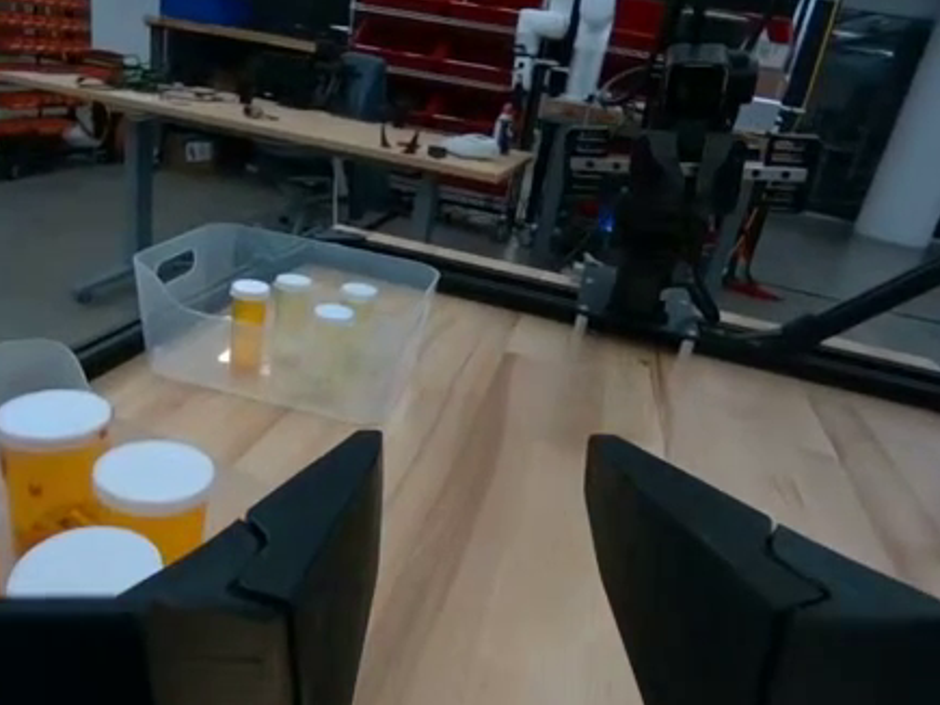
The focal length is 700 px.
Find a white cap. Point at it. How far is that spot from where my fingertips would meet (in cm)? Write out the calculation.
Where the fingertips would meet: pixel (494, 473), depth ≈ 11.0 cm
White cap: pixel (91, 561), depth ≈ 23.5 cm
Ahead = object depth − fingertip depth = 23.5 − 11.0 = 12.5 cm
Right of the fingertips ≈ -12.5 cm
Down from the fingertips ≈ 5.2 cm
Straight-line distance = √(ahead² + right² + down²) = √(12.5² + (-12.5)² + 5.2²) = 18.4 cm
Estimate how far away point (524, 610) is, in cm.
34.7
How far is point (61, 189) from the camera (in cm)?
422.9
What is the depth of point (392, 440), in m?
0.470
